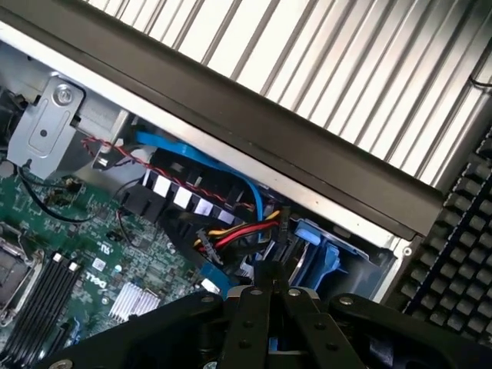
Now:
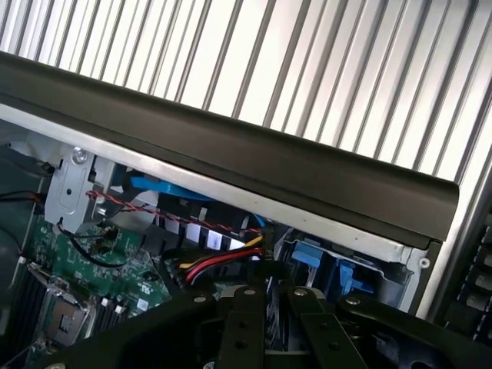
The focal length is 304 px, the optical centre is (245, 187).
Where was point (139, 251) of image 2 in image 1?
[104, 209]
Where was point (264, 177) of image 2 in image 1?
[288, 158]
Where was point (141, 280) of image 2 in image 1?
[102, 240]
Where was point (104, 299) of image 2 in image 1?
[57, 254]
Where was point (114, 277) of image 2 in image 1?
[69, 232]
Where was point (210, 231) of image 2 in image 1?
[201, 200]
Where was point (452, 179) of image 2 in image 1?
hidden
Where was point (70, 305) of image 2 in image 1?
[10, 257]
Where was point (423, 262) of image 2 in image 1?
[407, 251]
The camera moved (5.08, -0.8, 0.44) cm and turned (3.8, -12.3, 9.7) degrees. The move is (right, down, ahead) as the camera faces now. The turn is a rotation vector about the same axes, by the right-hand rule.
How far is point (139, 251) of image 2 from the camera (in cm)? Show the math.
Match in image 1: (104, 209)
Lens distortion: small
Without the rotation = (104, 209) rotated by (-3.8, 12.3, -9.7) degrees = (183, 244)
Parallax in x = 183 − 139 = 44 px
Pixels from centre = 183 − 245 = -62 px
Depth = (focal length × move right − pixels from centre × move ahead) ÷ parallax = (304 × 5.08 − (-62) × 0.44) ÷ 44 = (1544.32 − (-27.28)) ÷ 44 = 1571.6 ÷ 44 = 35.7 cm
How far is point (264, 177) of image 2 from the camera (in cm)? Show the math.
Match in image 1: (288, 158)
Lens distortion: small
Without the rotation = (288, 158) rotated by (-3.8, 12.3, -9.7) degrees = (353, 164)
Parallax in x = 353 − 264 = 89 px
Pixels from centre = 353 − 245 = 108 px
Depth = (focal length × move right − pixels from centre × move ahead) ÷ parallax = (304 × 5.08 − 108 × 0.44) ÷ 89 = (1544.32 − 47.52) ÷ 89 = 1496.8 ÷ 89 = 16.8 cm
